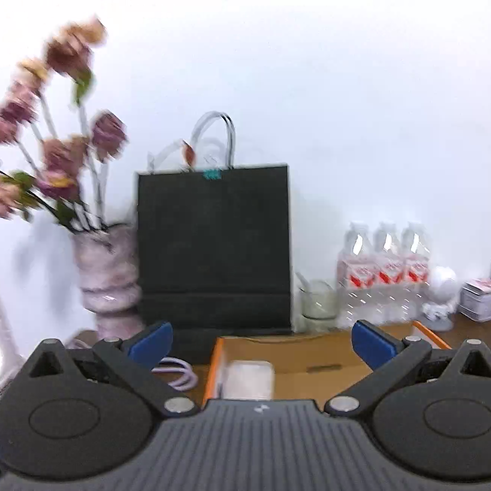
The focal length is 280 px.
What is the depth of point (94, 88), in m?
0.468
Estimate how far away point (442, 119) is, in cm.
48.8
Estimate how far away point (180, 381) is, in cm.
39.2
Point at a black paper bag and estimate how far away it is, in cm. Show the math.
Location: (214, 230)
Endpoints: (212, 170), (216, 336)
Size in the image = √((216 − 212)² + (336 − 170)²) = 166 px
Physical size ≈ 27.2 cm
Distance from the camera = focal length × physical size / size in the image = 280 × 27.2 / 166 = 45.9 cm
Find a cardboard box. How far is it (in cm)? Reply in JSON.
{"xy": [315, 367], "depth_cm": 42.3}
